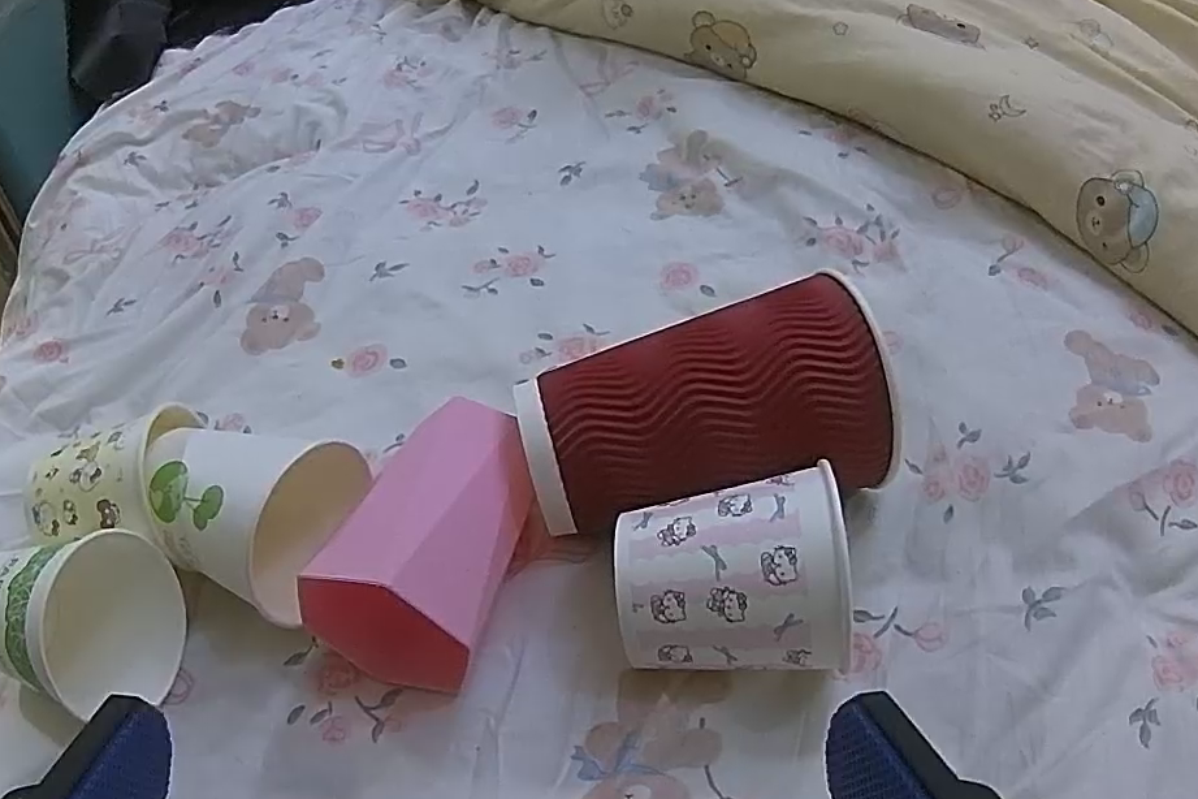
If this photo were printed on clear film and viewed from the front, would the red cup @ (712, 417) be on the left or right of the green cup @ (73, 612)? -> Right
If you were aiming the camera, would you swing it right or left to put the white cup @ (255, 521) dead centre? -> Left
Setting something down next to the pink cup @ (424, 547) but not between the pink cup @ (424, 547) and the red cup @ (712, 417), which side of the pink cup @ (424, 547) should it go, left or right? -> Left
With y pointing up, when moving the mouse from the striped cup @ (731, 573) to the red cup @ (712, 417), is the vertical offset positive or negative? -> Positive
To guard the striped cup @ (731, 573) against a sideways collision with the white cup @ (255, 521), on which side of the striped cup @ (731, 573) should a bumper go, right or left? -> Left
